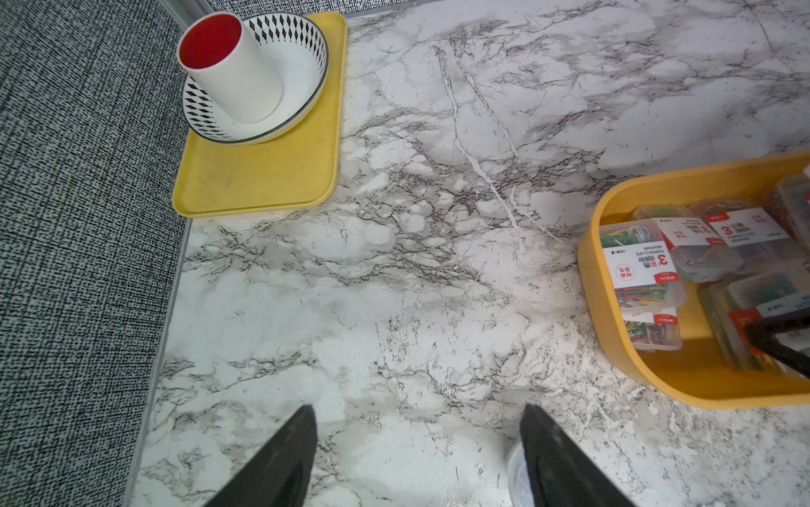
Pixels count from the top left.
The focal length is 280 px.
In the approach direction, what's the distance between the fingertips and the end box seen at (649,306)?
approximately 123 millimeters
Which direction, left or right, aligns the end effector with the end box seen at (649,306)?
right
